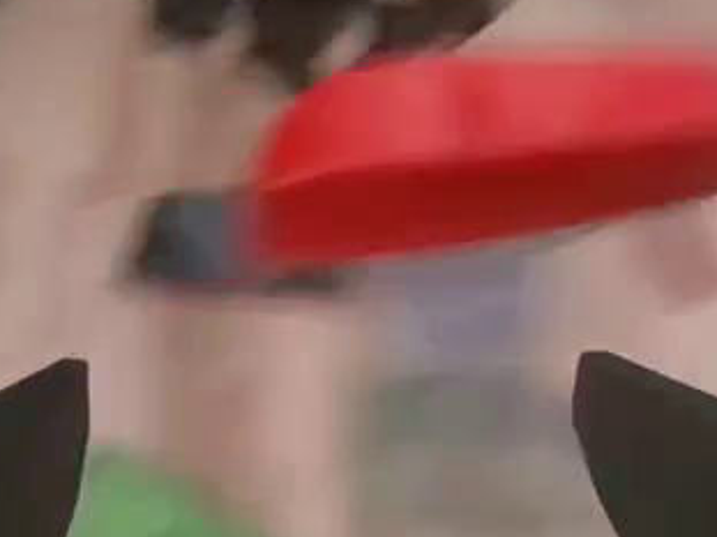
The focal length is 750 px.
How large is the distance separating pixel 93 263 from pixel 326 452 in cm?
20.1

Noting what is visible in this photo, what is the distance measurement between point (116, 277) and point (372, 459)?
200 mm

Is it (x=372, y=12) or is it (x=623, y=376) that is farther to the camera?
(x=372, y=12)

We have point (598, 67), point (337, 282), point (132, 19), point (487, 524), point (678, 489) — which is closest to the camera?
point (678, 489)

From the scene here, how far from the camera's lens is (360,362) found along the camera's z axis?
396 mm

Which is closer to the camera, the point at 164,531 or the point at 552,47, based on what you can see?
the point at 164,531

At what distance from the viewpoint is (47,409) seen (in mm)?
83

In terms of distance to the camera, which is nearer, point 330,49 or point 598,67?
point 598,67

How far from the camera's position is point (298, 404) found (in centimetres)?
38.9

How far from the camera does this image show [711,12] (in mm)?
485

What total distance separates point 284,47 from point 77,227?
208 millimetres

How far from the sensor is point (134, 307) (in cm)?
43.9

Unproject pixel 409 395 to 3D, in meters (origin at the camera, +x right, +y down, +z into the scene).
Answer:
(0.024, 0.064, 0.383)

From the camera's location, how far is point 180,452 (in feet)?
1.263

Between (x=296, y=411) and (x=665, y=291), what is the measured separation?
0.636 ft

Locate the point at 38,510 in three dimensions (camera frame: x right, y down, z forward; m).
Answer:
(-0.037, 0.028, 0.082)

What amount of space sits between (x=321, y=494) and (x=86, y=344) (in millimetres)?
172

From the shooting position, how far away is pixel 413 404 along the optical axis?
1.245ft

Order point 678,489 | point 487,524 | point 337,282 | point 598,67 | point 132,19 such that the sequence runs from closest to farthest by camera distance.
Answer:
point 678,489 < point 598,67 < point 487,524 < point 337,282 < point 132,19

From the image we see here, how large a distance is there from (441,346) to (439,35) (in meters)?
0.170

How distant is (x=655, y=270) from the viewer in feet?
1.307

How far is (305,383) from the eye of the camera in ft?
1.296

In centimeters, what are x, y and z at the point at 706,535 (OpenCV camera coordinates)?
(3.7, 2.9, 8.5)
